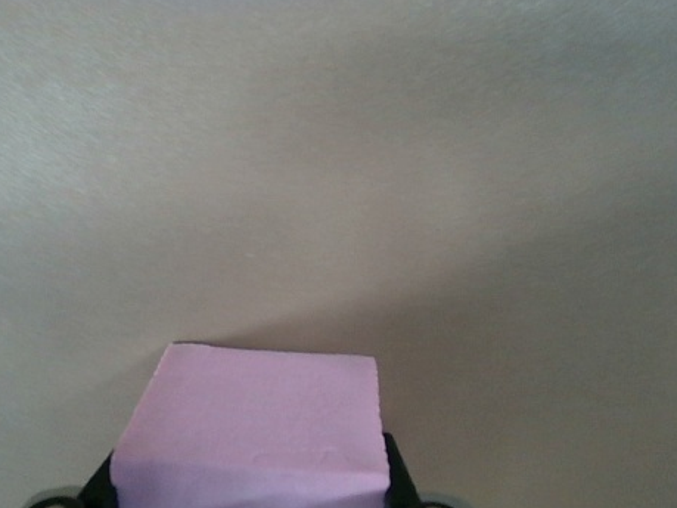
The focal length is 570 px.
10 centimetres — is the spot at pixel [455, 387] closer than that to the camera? no
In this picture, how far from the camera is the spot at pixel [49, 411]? 17.9 centimetres
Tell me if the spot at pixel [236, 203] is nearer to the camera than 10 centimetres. no
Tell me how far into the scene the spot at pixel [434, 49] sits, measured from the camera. 15.3 centimetres
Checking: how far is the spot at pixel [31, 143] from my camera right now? 15.6 centimetres
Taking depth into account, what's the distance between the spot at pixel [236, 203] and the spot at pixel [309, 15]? 5.4 centimetres
